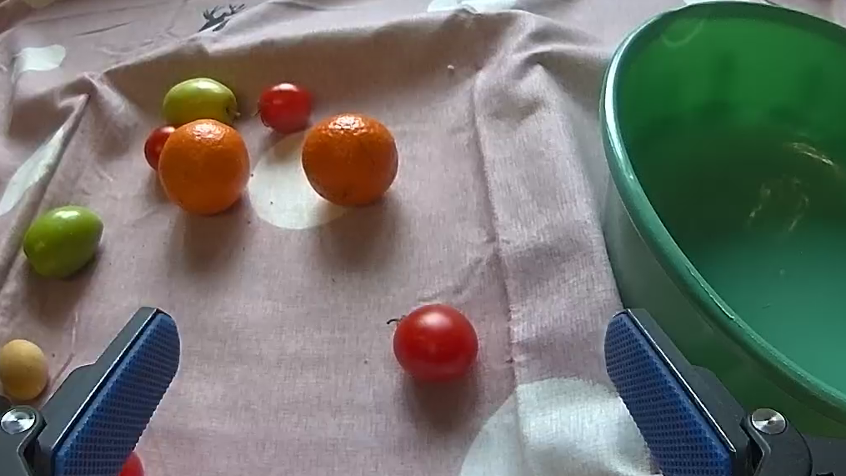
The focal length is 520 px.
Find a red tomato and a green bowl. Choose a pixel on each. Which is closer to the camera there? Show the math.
Red tomato: pixel (435, 342), depth ≈ 16.1 cm
Green bowl: pixel (810, 217), depth ≈ 18.9 cm
Comparison: 16.1 < 18.9
Closer to the camera: red tomato
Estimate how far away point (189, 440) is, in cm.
16.4
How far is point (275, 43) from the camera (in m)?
0.30
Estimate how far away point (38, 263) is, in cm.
20.6
